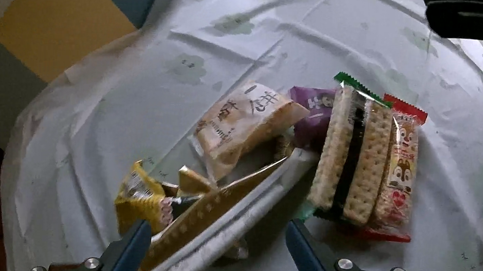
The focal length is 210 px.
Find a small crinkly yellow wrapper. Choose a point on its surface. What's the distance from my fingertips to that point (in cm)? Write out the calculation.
Where the fingertips would meet: at (216, 217), depth ≈ 13.1 cm
Small crinkly yellow wrapper: at (253, 114), depth ≈ 16.0 cm
Forward = object depth - fingertip depth = 16.0 - 13.1 = 2.9 cm
Right of the fingertips ≈ 2.9 cm
Down from the fingertips ≈ -7.2 cm
Distance = sqrt(forward^2 + right^2 + down^2) = sqrt(2.9^2 + 2.9^2 + (-7.2)^2) = 8.3 cm
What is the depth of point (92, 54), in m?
0.585
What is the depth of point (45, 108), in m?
0.489
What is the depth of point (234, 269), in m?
0.148
